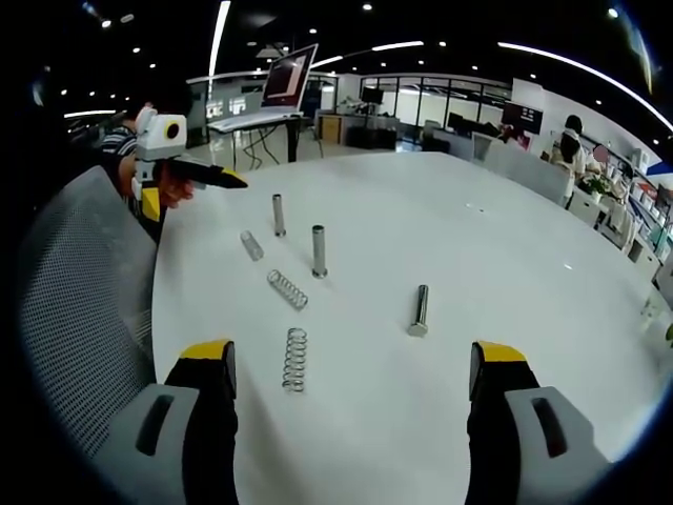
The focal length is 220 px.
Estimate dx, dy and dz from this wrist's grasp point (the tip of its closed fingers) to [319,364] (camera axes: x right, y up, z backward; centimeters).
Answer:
(-2.4, -2.7, -3.0)

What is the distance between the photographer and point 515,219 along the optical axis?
0.41 meters

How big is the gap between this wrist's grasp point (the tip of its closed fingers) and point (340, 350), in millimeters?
46

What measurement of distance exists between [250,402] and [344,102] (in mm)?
5462

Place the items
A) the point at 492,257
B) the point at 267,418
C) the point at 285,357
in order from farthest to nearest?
the point at 492,257 > the point at 285,357 > the point at 267,418

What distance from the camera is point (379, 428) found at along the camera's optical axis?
0.370ft

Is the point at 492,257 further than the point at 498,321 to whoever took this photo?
Yes

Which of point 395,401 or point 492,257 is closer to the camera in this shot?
point 395,401

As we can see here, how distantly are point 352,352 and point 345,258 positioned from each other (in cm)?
12.6

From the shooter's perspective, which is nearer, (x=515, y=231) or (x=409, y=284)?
(x=409, y=284)

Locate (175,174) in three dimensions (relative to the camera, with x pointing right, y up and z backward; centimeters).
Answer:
(-24.2, 10.8, -23.6)

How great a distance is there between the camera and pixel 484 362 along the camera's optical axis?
0.243ft

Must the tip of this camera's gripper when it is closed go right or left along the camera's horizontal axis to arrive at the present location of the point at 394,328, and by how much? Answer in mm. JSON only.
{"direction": "right", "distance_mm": 40}

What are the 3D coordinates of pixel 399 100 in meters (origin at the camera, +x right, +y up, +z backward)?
(1.321, 3.644, -4.444)

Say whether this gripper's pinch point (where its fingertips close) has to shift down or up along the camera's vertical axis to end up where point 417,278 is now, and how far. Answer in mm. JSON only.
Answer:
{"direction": "up", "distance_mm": 30}

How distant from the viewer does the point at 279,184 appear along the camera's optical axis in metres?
0.48

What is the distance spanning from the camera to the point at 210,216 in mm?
355

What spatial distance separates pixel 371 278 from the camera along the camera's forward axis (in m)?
0.24

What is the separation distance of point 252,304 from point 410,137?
5031 millimetres

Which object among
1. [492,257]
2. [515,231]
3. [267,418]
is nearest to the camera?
[267,418]

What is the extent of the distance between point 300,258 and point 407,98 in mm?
5640

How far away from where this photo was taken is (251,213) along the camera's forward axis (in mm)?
361

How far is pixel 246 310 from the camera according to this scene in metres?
0.19

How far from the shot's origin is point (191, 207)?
0.39 metres

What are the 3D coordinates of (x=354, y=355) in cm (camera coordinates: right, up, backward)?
(0.8, -8.4, -16.4)

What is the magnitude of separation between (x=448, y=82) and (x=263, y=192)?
5.39 metres

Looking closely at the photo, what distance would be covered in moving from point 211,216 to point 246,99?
4.95 metres
